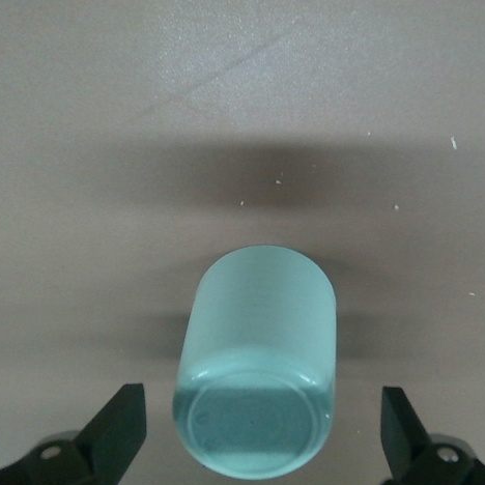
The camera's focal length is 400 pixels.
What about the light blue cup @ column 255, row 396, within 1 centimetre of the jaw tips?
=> No.
